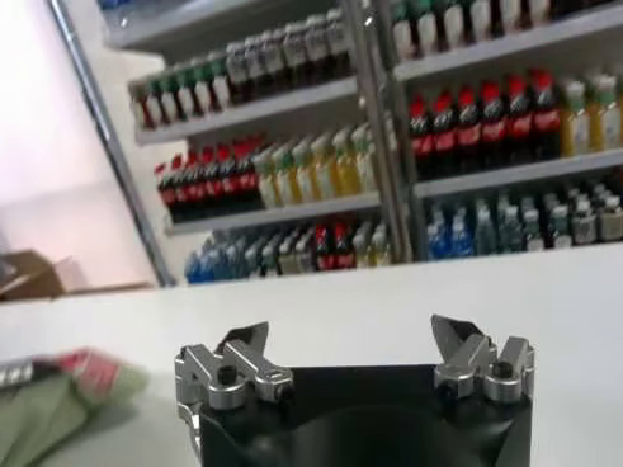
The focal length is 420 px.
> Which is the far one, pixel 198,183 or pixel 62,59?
pixel 62,59
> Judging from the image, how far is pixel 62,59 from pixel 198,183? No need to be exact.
about 4 feet
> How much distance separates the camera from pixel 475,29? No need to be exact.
about 4 feet
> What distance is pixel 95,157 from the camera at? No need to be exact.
about 8 feet
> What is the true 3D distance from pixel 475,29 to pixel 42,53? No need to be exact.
about 7 feet
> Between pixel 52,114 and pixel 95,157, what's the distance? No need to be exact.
about 1 foot
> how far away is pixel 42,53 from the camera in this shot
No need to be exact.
about 8 feet
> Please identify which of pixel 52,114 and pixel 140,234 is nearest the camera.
pixel 140,234
